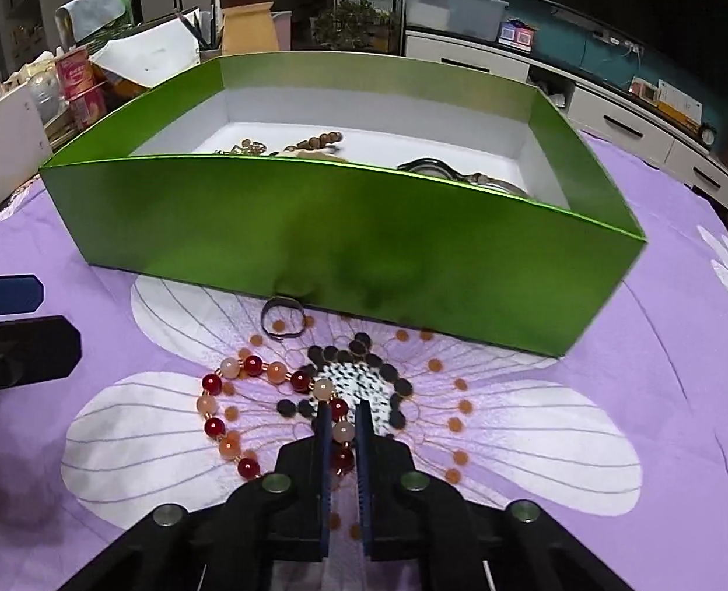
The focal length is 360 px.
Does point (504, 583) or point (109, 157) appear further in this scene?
point (109, 157)

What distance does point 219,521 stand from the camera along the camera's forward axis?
0.06 m

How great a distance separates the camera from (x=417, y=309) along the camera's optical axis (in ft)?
0.47

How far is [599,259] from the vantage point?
104mm

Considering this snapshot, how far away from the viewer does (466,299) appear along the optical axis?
13.4cm

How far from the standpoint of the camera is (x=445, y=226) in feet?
0.36

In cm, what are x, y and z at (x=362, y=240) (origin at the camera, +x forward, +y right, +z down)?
(12.4, 0.0, -1.9)

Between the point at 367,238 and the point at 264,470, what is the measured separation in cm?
8.8

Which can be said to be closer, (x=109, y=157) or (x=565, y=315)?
(x=565, y=315)

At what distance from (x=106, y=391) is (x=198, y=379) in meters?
0.05

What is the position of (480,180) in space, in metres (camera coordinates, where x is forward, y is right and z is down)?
(0.238, 0.083, -0.082)

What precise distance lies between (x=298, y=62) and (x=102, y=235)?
0.21m

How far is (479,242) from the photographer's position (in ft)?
0.37

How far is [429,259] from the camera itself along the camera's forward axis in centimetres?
12.3

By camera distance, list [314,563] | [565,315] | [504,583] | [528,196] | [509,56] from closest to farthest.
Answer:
[504,583]
[314,563]
[565,315]
[528,196]
[509,56]

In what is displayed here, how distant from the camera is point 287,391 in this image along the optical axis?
5.22 inches

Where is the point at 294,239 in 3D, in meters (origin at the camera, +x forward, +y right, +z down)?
(0.130, -0.025, -0.021)

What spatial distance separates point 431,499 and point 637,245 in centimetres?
10.3

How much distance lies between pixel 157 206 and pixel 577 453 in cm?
20.2

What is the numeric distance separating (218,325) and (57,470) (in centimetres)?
10.3

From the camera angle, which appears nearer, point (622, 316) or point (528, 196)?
point (622, 316)

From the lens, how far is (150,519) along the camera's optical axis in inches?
2.17

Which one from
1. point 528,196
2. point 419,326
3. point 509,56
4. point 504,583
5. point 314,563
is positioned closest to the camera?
point 504,583
